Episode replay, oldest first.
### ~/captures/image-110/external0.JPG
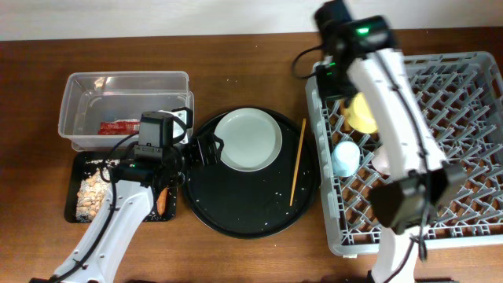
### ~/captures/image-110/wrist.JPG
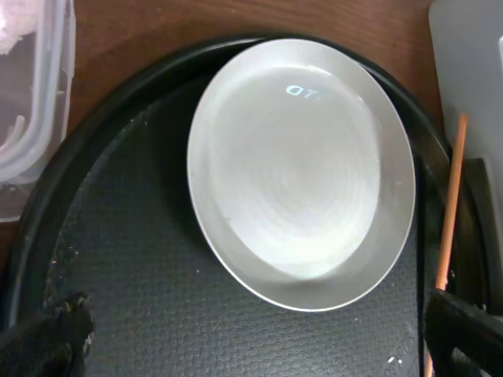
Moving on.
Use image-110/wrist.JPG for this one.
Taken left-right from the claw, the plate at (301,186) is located 3.0 centimeters right.
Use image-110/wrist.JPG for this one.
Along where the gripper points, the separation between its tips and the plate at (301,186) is 15.5 centimeters.
